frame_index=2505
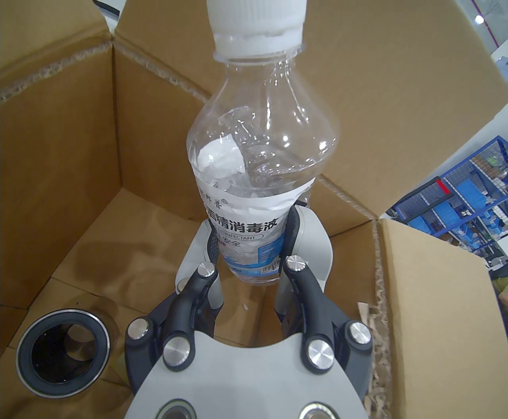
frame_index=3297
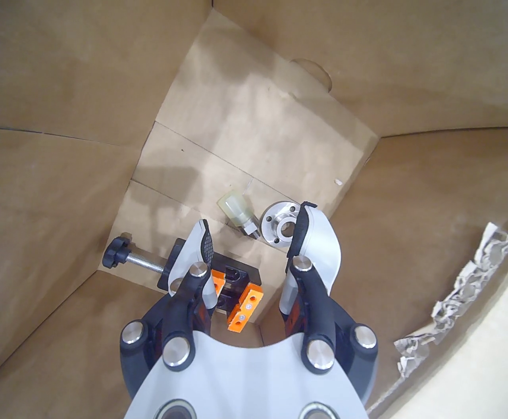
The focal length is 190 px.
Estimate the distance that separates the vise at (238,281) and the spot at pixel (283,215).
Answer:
0.09 m
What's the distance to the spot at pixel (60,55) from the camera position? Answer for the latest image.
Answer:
0.06 m
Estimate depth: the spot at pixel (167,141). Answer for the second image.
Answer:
0.19 m
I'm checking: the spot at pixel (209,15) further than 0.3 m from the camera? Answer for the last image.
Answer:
No
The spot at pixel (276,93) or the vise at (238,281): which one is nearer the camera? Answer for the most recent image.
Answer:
The spot at pixel (276,93)
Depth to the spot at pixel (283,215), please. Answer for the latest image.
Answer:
0.23 m
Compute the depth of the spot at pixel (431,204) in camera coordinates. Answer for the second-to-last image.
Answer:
2.71 m
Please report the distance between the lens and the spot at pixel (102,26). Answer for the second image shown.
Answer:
0.07 m
